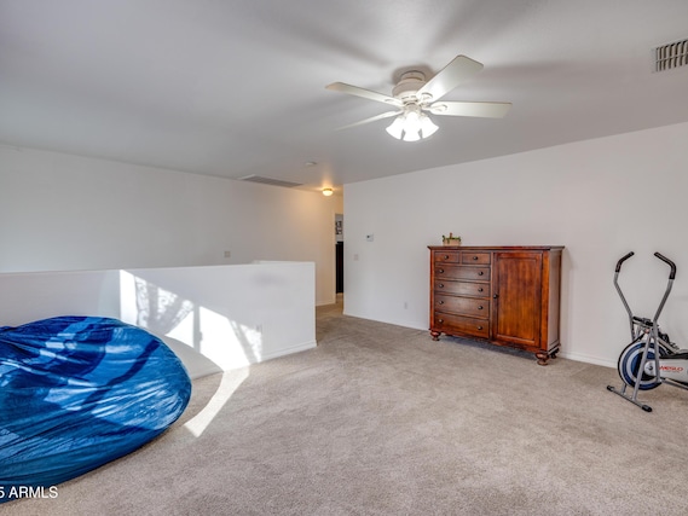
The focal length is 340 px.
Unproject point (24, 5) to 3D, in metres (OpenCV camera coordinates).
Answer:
(-1.56, -1.24, 1.74)

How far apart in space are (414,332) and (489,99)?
345cm

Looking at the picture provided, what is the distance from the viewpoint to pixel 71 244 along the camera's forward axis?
4.61 m

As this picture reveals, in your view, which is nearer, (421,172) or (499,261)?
(499,261)

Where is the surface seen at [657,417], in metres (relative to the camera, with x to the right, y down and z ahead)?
(2.41, 1.23, 2.54)

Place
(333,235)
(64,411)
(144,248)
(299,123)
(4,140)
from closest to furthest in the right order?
(64,411), (299,123), (4,140), (144,248), (333,235)

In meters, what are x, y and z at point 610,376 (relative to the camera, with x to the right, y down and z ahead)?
(2.70, 1.20, 3.37)

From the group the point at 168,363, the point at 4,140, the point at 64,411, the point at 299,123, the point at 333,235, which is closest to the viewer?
the point at 64,411

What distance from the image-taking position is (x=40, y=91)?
8.82 feet

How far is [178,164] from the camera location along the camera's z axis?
5054 millimetres

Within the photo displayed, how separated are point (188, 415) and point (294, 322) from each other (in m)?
1.80

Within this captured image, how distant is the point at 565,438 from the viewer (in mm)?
2307

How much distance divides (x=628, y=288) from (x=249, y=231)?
5.59 meters

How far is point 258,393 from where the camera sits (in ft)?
10.3

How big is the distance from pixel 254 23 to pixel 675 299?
4.35 metres

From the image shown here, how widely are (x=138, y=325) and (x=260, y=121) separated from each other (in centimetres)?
220

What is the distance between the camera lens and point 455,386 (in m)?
3.19

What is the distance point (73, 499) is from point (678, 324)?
4.98 m

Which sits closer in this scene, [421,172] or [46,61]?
[46,61]

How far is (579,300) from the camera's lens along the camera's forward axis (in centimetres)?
388

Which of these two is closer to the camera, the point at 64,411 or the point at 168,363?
the point at 64,411

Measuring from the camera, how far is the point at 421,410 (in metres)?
2.74

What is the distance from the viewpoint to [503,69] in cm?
225
